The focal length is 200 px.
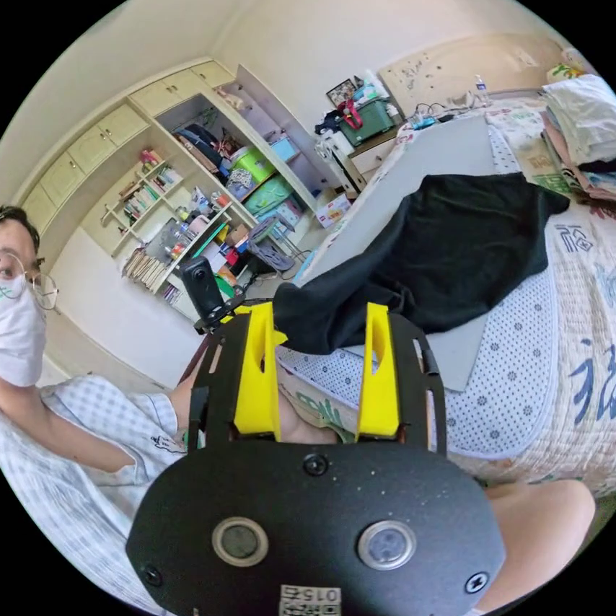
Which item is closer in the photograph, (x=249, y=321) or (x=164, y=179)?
(x=249, y=321)

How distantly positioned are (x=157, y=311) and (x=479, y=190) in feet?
9.288

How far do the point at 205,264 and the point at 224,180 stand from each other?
227.6 centimetres

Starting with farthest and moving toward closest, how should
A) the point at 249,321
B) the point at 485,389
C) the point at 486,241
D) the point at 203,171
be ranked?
the point at 203,171, the point at 486,241, the point at 485,389, the point at 249,321

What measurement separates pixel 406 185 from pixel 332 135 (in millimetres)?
1560

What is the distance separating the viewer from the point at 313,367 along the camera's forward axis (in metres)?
0.362

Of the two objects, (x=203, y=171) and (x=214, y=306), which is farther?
(x=203, y=171)

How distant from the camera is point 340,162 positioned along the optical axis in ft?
5.595

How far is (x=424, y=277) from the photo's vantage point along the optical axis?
0.293m

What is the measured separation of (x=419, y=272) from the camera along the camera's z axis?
306 mm

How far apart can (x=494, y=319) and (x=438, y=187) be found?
38.8 cm

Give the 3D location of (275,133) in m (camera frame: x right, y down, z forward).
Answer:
(-0.448, -2.239, 2.061)

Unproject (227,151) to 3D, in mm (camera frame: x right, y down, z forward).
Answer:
(-979, -1849, 1905)

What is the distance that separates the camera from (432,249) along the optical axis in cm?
31.4

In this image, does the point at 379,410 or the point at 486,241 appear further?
the point at 486,241

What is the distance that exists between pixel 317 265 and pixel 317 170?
2.582 metres

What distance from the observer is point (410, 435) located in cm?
5.3

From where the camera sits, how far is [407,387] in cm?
6.7

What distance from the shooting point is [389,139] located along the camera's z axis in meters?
1.213

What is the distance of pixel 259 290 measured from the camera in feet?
7.526

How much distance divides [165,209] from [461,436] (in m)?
2.853

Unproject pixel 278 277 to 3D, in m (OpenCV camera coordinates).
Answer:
(-0.319, -0.325, 2.136)

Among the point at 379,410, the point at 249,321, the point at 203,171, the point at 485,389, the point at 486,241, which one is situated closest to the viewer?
the point at 379,410
